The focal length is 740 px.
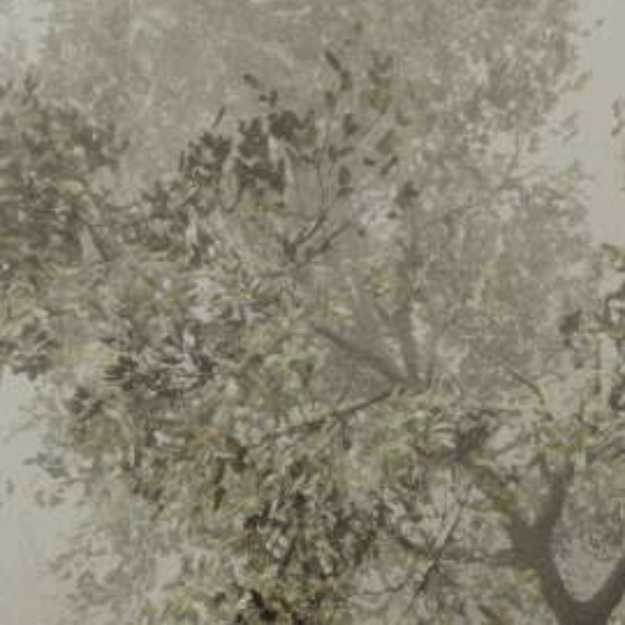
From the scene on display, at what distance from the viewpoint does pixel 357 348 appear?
27.0ft

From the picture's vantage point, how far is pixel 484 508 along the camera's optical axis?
24.2ft

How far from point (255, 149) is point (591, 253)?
27.2 feet

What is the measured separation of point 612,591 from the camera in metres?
8.56

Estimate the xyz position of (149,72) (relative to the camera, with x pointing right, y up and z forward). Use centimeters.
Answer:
(-269, 398, 1159)

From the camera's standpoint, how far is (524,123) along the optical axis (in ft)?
26.5

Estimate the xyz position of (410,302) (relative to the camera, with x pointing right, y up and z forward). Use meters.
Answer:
(1.01, 0.17, 8.06)

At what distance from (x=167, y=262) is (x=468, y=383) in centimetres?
824

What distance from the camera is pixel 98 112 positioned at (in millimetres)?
6858

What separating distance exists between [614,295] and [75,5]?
7.60m

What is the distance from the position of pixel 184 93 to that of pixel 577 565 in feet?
79.7

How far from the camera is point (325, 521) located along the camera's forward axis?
582 centimetres

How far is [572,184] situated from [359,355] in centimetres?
315

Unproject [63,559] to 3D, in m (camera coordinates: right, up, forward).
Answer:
(-3.54, -3.40, 10.50)

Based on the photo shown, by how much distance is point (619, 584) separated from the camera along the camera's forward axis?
8.53 meters

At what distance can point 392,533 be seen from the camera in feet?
24.3

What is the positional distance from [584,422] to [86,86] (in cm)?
566

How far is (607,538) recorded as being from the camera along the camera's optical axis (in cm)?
1148
